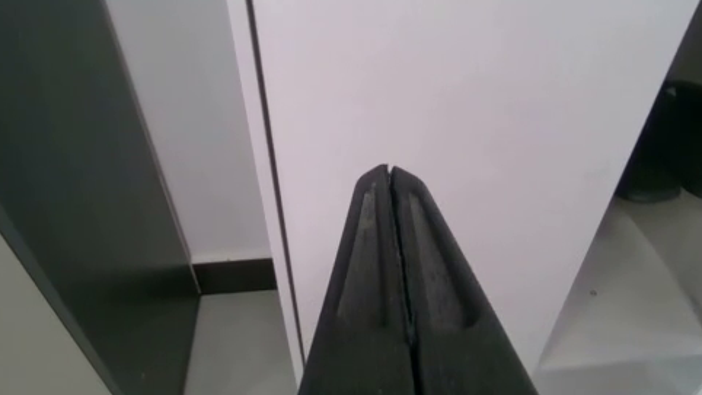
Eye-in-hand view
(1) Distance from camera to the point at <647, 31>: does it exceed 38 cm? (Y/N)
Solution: N.
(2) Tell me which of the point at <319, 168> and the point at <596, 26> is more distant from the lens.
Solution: That would be the point at <319, 168>.
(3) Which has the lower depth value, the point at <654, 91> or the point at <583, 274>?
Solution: Looks like the point at <654, 91>.
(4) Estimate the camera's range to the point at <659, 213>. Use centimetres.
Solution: 66.6 cm.
